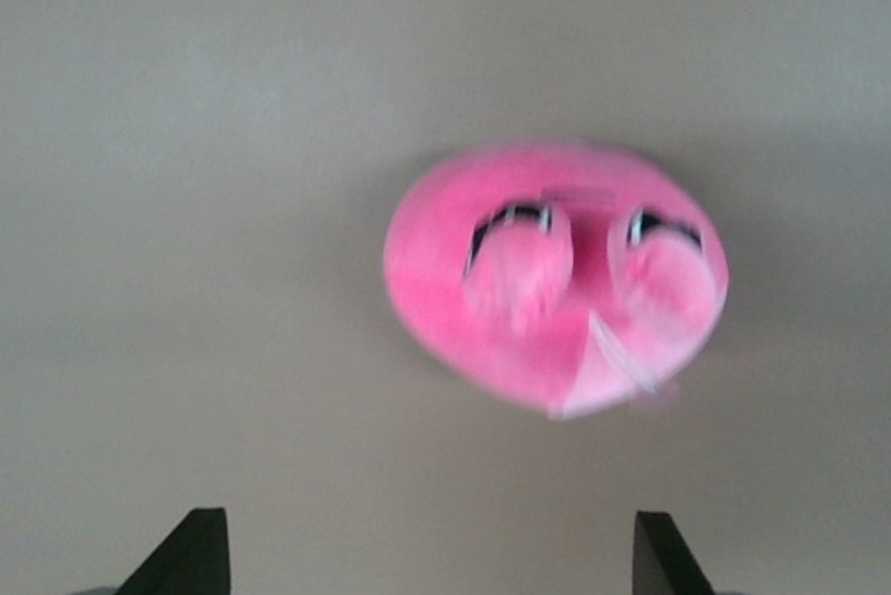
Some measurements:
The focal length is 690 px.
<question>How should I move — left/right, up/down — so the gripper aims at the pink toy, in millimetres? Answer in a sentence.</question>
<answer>Aiming the tool tip at the pink toy without moving forward requires 43 mm to the right and 61 mm up.</answer>
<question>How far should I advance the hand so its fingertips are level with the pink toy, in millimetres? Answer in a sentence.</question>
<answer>Along the gripper's pointing direction, the pink toy lies ahead of the fingertips by 115 mm.</answer>
